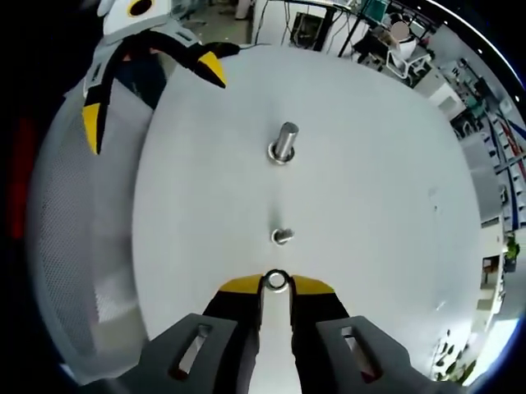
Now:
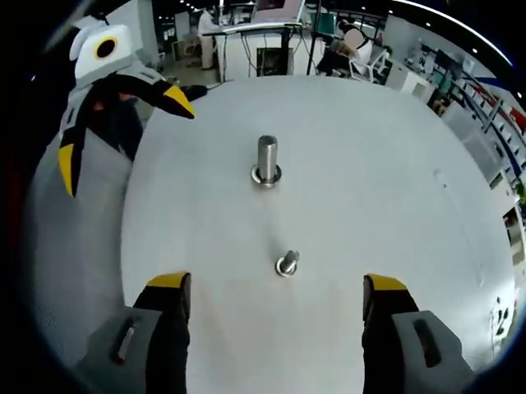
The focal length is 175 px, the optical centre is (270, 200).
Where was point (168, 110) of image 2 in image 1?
[200, 75]
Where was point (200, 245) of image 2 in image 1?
[210, 204]
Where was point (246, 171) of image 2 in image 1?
[263, 144]
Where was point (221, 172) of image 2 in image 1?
[240, 141]
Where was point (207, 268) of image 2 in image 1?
[214, 226]
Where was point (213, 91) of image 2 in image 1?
[245, 52]
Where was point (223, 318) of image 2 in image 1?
[219, 271]
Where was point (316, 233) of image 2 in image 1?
[310, 215]
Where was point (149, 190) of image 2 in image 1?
[168, 145]
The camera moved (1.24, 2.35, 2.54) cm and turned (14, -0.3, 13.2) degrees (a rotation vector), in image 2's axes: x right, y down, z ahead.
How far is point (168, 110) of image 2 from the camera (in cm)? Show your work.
Match in image 1: (200, 75)
Lens distortion: too large to triangulate
Depth by eye ≈ 15.6 cm
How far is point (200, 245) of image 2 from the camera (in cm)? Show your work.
Match in image 1: (210, 204)
Lens distortion: too large to triangulate
Depth by eye ≈ 17.5 cm
